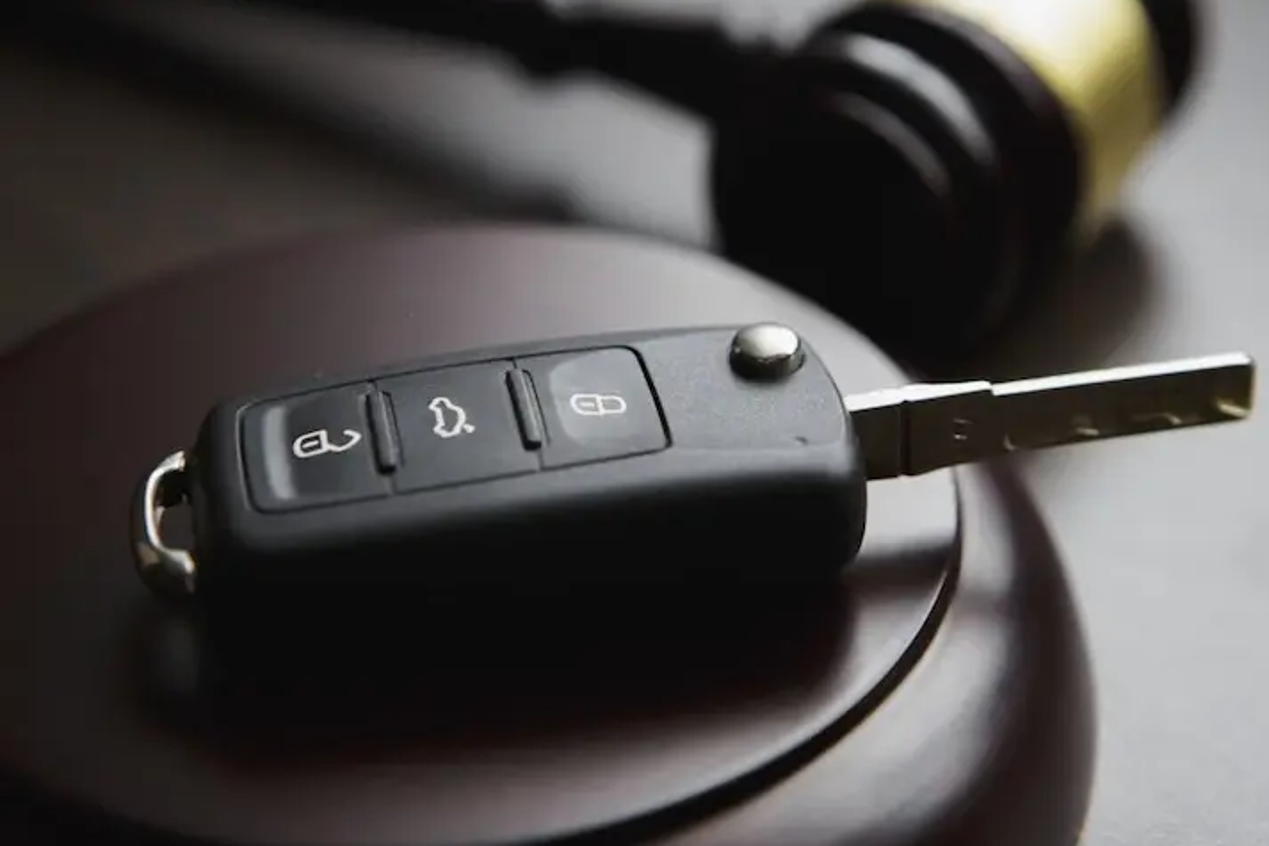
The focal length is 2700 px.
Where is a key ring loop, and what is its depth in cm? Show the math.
Pixel: (148, 533)
Edge pixels: (164, 458), (164, 593)
Span in pixels = 593 - 458 = 135 px
True span: about 1.4 cm
Depth = focal length * true span / span in pixels = 2700 * 1.4 / 135 = 28.0 cm
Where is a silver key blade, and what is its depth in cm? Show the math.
Pixel: (1045, 412)
Edge pixels: (860, 437), (1252, 383)
Span in pixels = sqrt((1252 - 860)^2 + (437 - 383)^2) = 396 px
True span: about 4.4 cm
Depth = focal length * true span / span in pixels = 2700 * 4.4 / 396 = 30.0 cm
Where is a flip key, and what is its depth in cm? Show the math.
Pixel: (604, 467)
Edge pixels: (141, 512), (1253, 387)
Span in pixels = sqrt((1253 - 141)^2 + (512 - 387)^2) = 1119 px
True span: about 11.6 cm
Depth = focal length * true span / span in pixels = 2700 * 11.6 / 1119 = 28.0 cm
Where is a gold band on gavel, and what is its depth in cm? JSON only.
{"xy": [1052, 32], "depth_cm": 39.2}
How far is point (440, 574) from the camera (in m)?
0.27
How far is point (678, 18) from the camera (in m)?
0.44
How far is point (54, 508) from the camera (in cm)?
30.3
